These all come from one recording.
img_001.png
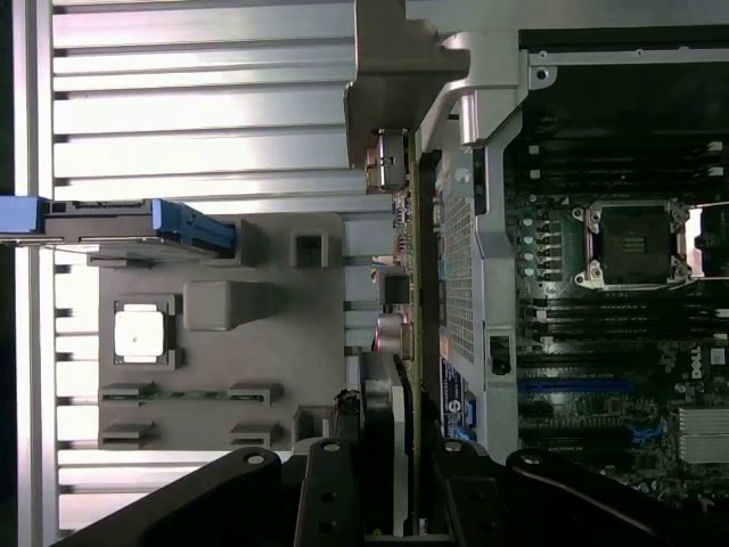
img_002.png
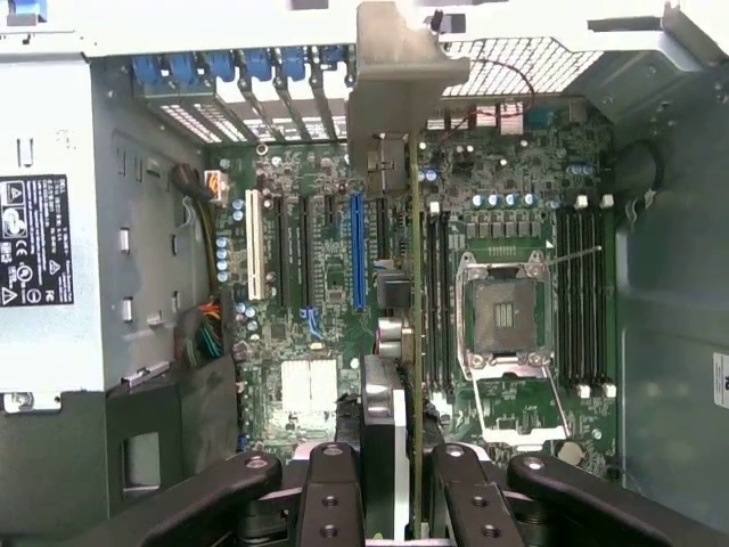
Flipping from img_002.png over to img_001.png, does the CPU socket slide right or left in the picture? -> right
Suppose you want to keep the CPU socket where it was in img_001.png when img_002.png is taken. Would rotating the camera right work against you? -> yes
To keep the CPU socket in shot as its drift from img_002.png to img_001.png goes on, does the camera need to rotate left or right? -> right
